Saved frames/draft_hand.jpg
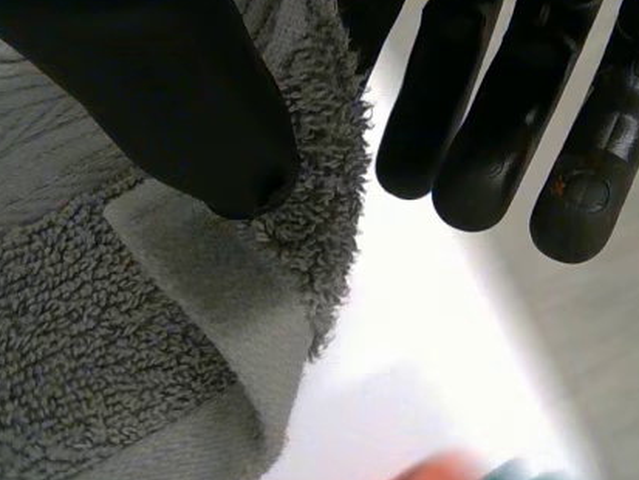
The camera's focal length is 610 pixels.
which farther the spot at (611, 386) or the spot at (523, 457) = The spot at (611, 386)
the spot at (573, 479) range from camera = 49 cm
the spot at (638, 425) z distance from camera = 59 cm
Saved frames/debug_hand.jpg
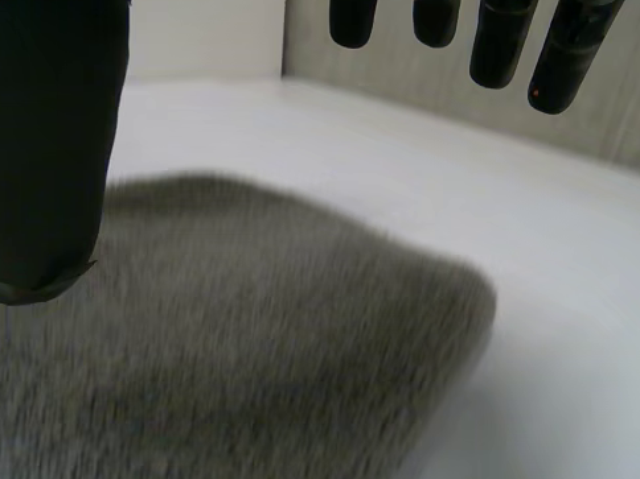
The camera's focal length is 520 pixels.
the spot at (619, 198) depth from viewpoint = 50 cm
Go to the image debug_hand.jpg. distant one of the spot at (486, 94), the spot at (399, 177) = The spot at (486, 94)
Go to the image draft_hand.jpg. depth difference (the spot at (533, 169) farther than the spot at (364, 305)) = 20 cm
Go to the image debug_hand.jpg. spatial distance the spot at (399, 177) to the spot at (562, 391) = 28 cm
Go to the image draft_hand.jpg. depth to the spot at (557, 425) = 51 cm
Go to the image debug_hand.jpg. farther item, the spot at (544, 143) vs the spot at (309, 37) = The spot at (309, 37)
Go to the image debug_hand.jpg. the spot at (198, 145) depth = 51 cm
